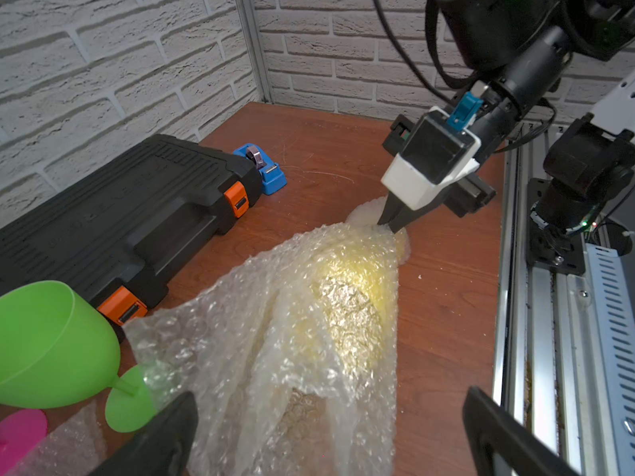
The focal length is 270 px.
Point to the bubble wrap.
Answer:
(269,351)

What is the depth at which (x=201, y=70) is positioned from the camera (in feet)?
2.24

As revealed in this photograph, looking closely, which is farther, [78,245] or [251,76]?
[251,76]

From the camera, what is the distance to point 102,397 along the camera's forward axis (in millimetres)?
324

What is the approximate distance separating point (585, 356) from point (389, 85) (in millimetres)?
643

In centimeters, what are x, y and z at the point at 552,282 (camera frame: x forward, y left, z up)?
(35.8, -33.4, -6.0)

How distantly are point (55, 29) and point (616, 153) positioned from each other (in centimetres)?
81.8

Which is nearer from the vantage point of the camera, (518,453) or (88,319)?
(518,453)

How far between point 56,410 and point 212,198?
0.969 feet

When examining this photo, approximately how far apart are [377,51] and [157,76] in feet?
1.63

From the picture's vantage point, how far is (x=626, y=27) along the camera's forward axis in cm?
17.7

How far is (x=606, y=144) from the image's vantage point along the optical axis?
11.89 inches

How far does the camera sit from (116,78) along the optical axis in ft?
1.79

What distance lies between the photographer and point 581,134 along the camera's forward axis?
321 mm

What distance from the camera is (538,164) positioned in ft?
1.67

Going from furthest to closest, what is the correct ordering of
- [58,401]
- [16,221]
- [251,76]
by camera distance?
[251,76] → [16,221] → [58,401]

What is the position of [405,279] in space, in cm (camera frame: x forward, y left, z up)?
(38.2, -12.8, -5.7)

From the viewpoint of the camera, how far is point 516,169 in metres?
0.51
